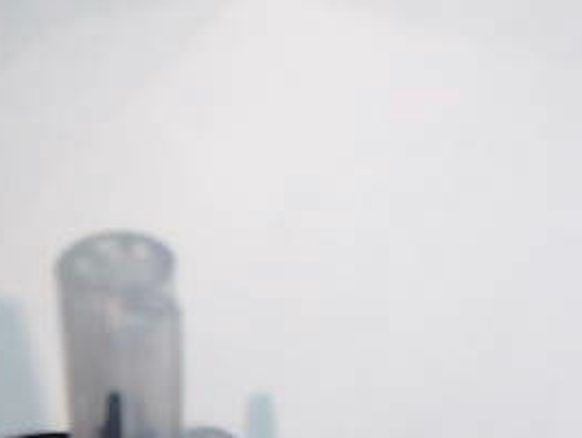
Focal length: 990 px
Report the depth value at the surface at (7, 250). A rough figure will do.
13 in

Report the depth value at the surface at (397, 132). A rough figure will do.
12 in

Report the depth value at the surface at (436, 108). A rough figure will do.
12 in

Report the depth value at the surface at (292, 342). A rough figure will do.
11 in

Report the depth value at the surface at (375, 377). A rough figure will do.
10 in

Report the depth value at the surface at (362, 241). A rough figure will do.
11 in

